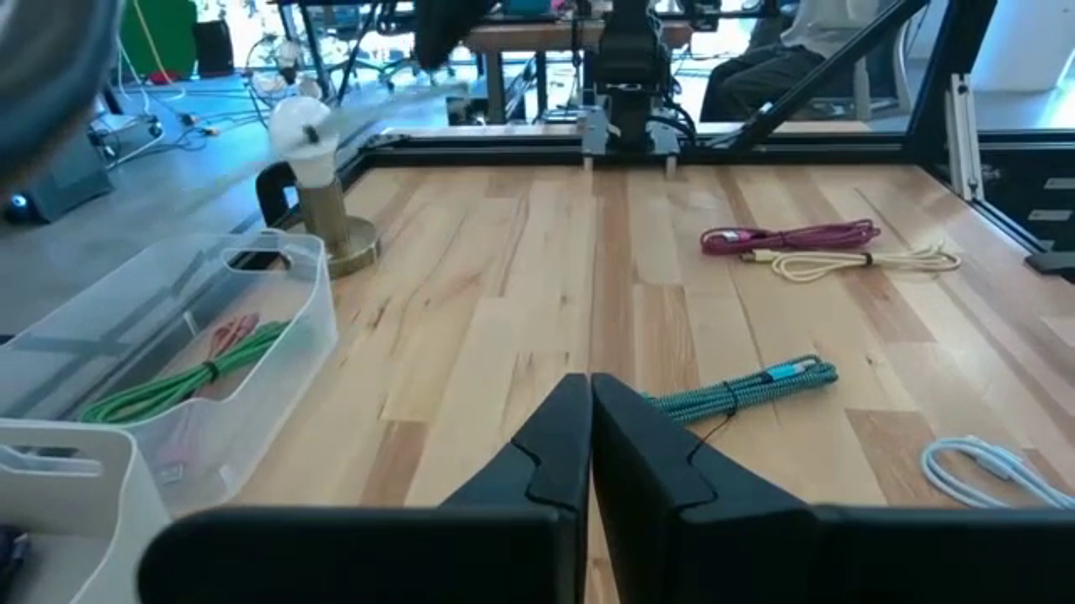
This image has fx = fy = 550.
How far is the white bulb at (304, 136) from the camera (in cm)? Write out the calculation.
Physical span ≈ 7.7 cm
Opposite edges: (304, 96), (304, 187)
Span in the image = 187 - 96 = 91 px
Distance = focal length · physical span / span in the image = 550 · 7.7 / 91 = 46.5 cm
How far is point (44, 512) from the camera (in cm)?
28.1
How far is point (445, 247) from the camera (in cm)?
55.4
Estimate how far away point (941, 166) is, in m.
0.648
